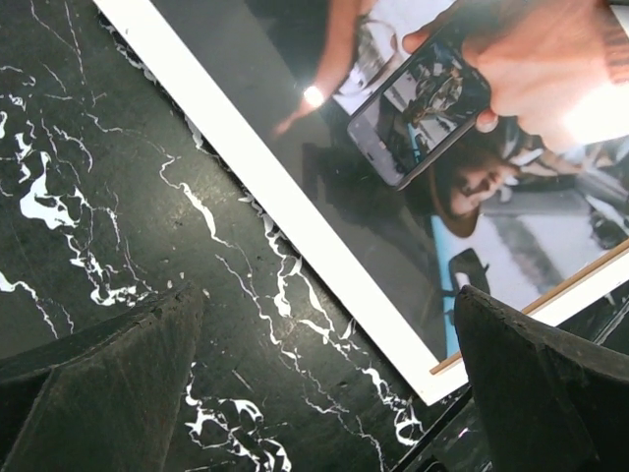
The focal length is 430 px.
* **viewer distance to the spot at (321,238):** 36.9 cm.
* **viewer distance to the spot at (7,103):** 31.5 cm.
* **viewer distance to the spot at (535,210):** 35.6 cm.
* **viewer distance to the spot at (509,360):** 10.1 cm.
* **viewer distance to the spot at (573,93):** 33.5 cm.
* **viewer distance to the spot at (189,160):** 34.9 cm.
